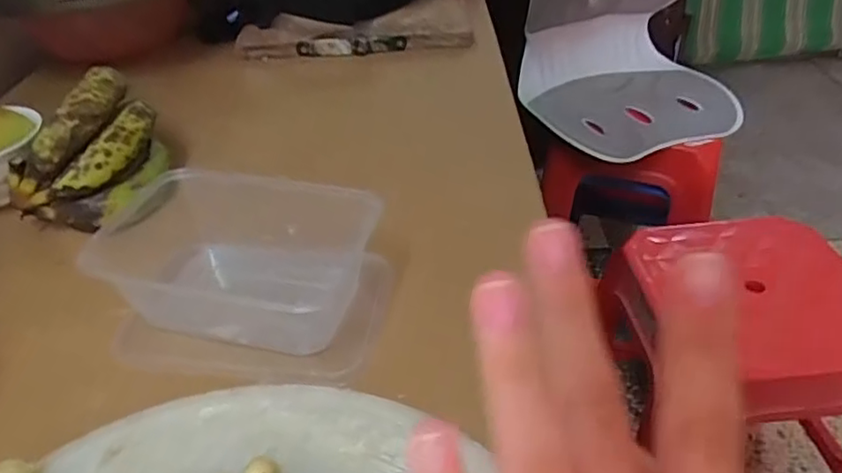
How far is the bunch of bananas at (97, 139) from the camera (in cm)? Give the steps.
Edge pixels: (21, 217), (144, 101)
Actual span ≈ 13.7 cm
Span in pixels = sqrt((144 - 21)^2 + (217 - 101)^2) = 169 px
Focal length ≈ 610 px
Depth = focal length * actual span / span in pixels = 610 * 13.7 / 169 = 49.4 cm
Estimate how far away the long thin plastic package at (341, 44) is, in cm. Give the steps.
Edge pixels: (240, 49), (474, 40)
Actual span ≈ 29.1 cm
Span in pixels = sqrt((474 - 240)^2 + (49 - 40)^2) = 234 px
Depth = focal length * actual span / span in pixels = 610 * 29.1 / 234 = 75.9 cm
